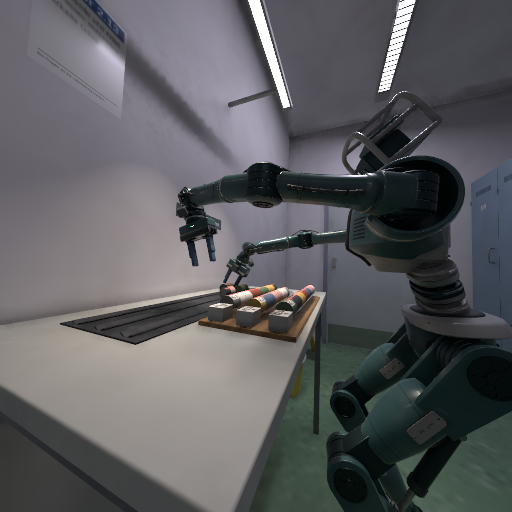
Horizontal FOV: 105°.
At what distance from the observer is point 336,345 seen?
241.7 cm

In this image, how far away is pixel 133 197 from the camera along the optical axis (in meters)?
0.68

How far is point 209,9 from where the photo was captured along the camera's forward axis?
106.2cm

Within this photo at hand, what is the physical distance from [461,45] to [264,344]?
9.195ft

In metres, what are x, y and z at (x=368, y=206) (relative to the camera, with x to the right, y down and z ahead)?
(0.230, -0.101, 0.402)

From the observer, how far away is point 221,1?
116.7cm

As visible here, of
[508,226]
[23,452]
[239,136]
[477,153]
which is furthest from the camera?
[477,153]

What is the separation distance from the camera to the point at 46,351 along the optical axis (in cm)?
30.5

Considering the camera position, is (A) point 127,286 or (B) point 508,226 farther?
(B) point 508,226

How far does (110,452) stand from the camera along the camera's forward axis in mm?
150

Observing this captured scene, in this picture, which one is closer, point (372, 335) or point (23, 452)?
point (23, 452)

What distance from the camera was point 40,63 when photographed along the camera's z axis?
1.527ft

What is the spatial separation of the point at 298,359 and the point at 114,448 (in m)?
0.24

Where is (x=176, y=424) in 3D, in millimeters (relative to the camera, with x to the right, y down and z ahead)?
(-71, 151, 177)

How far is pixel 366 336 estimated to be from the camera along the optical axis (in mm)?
2305

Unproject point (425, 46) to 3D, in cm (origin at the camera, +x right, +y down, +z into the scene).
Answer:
(139.9, -172.9, 162.3)

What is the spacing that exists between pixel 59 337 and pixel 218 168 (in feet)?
3.46

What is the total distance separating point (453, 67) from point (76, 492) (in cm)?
351.1

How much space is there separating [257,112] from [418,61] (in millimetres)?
1503

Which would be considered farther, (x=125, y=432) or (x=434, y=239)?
(x=434, y=239)

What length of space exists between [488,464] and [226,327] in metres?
1.60

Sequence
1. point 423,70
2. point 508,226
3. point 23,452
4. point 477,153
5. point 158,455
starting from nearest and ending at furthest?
point 158,455, point 23,452, point 508,226, point 423,70, point 477,153

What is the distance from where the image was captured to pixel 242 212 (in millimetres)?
1469
